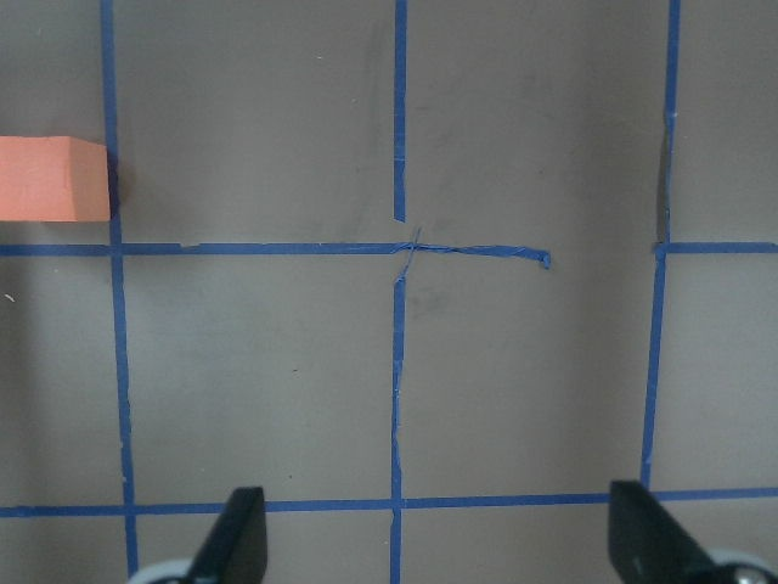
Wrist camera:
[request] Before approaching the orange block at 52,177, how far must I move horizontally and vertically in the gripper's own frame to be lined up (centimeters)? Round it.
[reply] Left: 27 centimeters, up: 12 centimeters.
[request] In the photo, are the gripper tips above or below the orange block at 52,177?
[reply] Below.
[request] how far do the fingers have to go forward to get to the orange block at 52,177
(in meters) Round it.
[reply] 0.27 meters.
